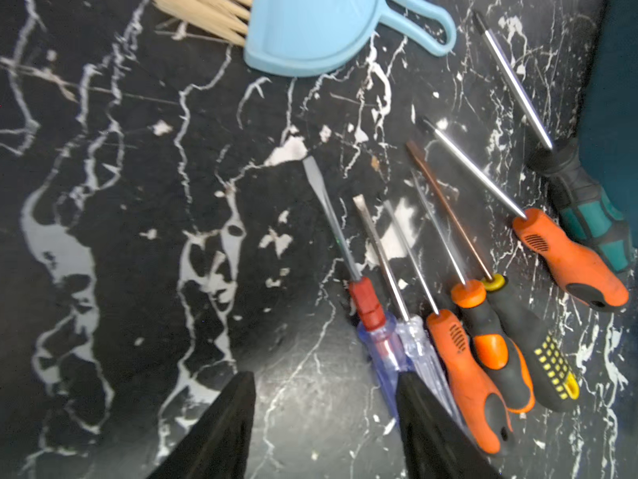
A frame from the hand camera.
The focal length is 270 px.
depth of the teal screwdriver at (588, 212)
Roughly is fine.
18cm
Find the depth of point (136, 38). Roughly is fine.
11cm
What's the camera depth reading for point (463, 449)? Roughly is fine.
6cm
Would you say point (603, 428) sits under 40cm away from the camera?
Yes
Say whether point (538, 408) is located less than 50cm from the camera that shot this.
Yes
Let me know the depth of point (151, 201). Roughly is fine.
12cm
What's the length of the vector from the teal screwdriver at (588, 212) to point (136, 38)? Roughly is fine.
28cm
Say how far point (197, 133) is from point (603, 428). Roughly is fine.
37cm
